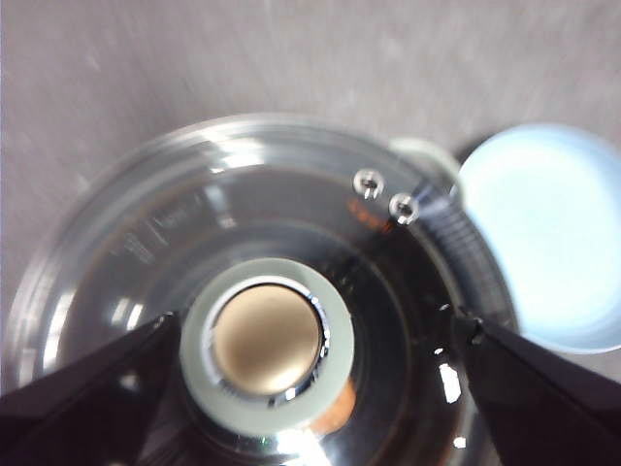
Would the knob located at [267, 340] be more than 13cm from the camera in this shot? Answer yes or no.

Yes

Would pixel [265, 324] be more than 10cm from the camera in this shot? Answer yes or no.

Yes

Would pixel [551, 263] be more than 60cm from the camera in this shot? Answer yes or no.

No

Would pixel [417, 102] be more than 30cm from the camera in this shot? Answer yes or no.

Yes

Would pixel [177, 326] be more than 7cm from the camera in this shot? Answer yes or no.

Yes

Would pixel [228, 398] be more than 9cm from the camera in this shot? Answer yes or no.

Yes

